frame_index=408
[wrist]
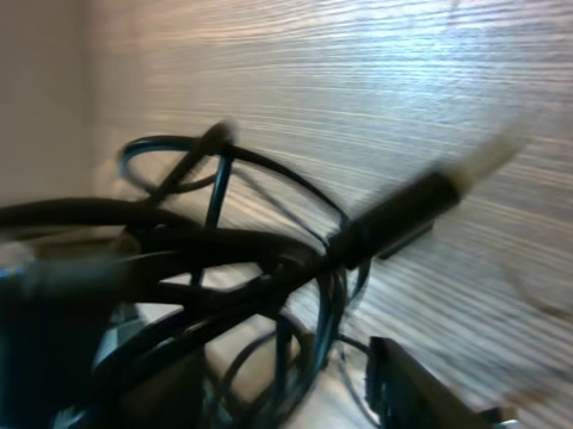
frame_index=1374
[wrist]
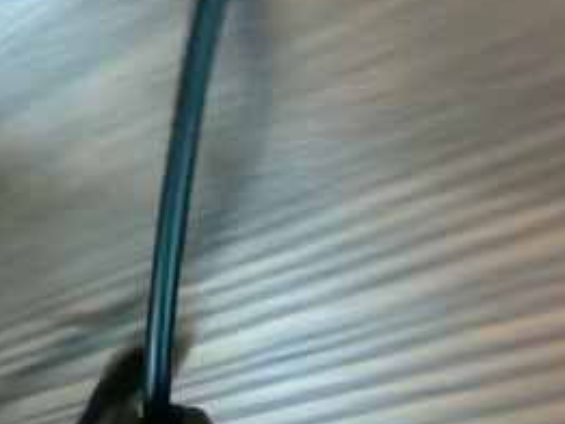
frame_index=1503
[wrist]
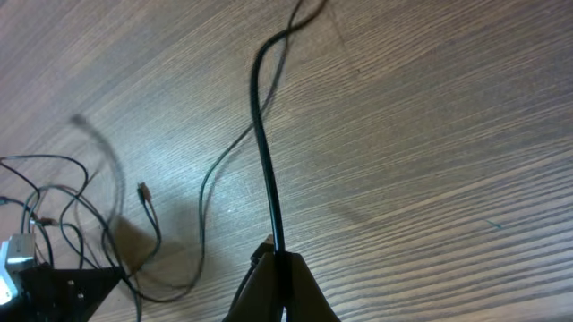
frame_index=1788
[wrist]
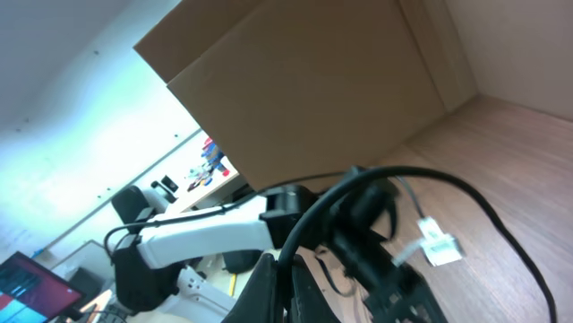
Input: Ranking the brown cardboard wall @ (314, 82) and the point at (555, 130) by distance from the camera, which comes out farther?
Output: My answer is the brown cardboard wall @ (314, 82).
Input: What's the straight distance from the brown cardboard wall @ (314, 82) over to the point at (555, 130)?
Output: It comes to 0.599 metres.
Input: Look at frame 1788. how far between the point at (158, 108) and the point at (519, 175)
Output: Around 2.345 metres, point to point.
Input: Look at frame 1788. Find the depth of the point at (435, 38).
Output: Somewhere near 0.829 metres.
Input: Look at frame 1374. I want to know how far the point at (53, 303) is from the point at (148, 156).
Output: Roughly 0.056 metres.
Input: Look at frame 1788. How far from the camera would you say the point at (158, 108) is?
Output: I'd say 2.349 metres.
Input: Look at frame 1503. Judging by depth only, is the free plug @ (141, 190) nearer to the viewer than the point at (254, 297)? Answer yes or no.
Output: No.
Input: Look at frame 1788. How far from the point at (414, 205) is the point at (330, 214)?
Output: They're about 0.452 metres apart.
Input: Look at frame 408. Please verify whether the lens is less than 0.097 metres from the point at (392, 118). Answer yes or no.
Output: No.
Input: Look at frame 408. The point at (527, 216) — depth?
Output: Approximately 0.176 metres.
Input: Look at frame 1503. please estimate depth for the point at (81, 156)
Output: Roughly 0.411 metres.
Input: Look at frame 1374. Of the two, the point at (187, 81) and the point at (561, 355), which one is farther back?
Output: The farther one is the point at (561, 355).
